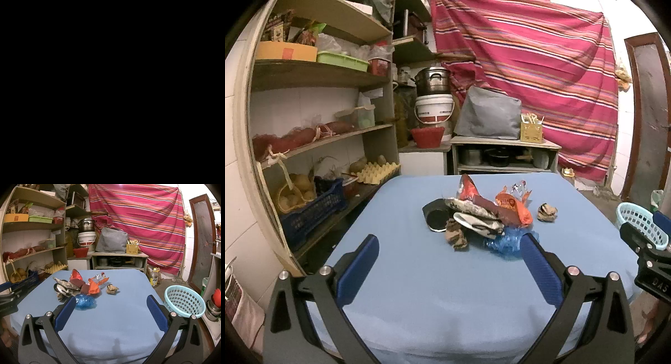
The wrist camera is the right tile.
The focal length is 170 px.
What is the depth value of the black round lid at (437,220)?
1) 5 inches
2) 15 inches
3) 8 inches
2)
the depth at point (382,256)?
1) 23 inches
2) 12 inches
3) 43 inches
2)
Is point (546,223) further away from the camera than point (394,278)?
1) No
2) Yes
2)
camera to point (321,152) distance pls
1) 49 inches
2) 27 inches
3) 15 inches
2)
